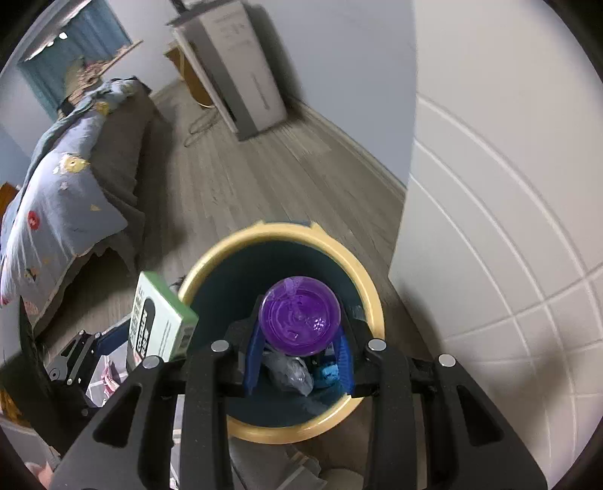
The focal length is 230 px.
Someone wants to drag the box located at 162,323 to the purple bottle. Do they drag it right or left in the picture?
right
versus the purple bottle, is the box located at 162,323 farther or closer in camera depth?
farther
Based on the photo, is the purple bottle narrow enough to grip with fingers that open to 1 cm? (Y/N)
N
